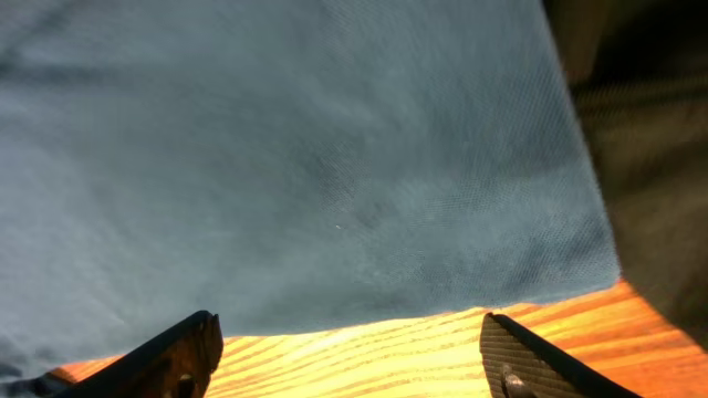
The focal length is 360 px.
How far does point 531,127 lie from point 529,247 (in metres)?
0.050

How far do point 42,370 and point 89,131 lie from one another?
315mm

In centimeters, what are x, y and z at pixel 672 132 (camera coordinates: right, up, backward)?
(9.2, 1.9, -10.1)

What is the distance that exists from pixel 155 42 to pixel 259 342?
0.174 meters

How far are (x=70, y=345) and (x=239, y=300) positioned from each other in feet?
0.655

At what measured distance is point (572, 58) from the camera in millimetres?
100

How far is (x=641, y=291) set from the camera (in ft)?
0.447

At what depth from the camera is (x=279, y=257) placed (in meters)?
0.176

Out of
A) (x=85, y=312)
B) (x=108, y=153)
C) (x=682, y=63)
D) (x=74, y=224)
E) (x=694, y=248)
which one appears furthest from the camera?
(x=85, y=312)

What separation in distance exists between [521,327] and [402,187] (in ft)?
0.228

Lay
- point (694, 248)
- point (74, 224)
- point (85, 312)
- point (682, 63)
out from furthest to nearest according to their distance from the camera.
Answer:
point (85, 312)
point (74, 224)
point (694, 248)
point (682, 63)

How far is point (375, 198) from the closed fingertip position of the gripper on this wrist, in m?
0.061

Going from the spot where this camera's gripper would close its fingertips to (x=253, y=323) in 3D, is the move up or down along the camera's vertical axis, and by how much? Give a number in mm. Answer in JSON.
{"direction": "down", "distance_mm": 40}

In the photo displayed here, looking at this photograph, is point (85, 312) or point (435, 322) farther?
point (85, 312)

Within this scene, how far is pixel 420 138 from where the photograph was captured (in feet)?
0.415

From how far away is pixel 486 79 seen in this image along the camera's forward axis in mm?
111

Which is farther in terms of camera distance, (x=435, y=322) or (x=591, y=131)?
(x=435, y=322)

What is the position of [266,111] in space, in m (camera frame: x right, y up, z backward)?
(-0.032, 0.032, -0.134)

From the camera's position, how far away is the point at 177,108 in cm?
14.3

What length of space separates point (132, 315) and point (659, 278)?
0.945 ft

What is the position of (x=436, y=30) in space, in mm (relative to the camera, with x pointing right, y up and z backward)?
(26, 50, -107)

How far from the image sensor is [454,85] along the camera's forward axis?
0.114m

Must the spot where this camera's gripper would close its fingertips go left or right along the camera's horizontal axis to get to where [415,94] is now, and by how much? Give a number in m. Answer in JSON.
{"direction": "right", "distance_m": 0.022}

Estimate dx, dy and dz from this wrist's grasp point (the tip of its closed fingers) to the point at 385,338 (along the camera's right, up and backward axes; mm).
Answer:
(19, -41, -97)

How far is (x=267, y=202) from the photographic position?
0.522ft

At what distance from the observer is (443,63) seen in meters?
0.111

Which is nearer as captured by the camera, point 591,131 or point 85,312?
point 591,131
